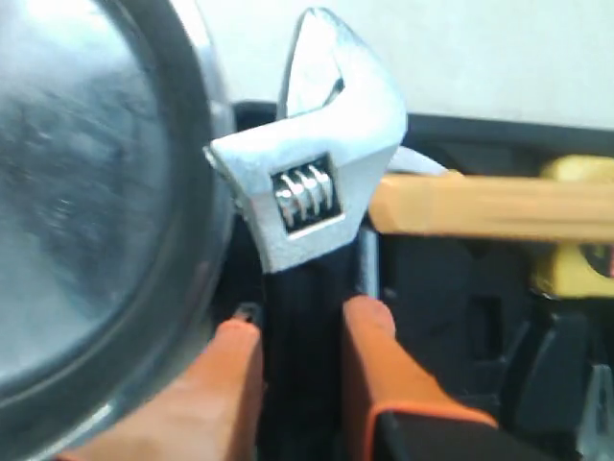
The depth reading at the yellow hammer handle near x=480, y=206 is 179 mm.
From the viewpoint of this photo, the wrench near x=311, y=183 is 97 mm away.
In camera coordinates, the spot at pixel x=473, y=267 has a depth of 200 mm.
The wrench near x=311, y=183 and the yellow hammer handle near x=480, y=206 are 104 mm apart.
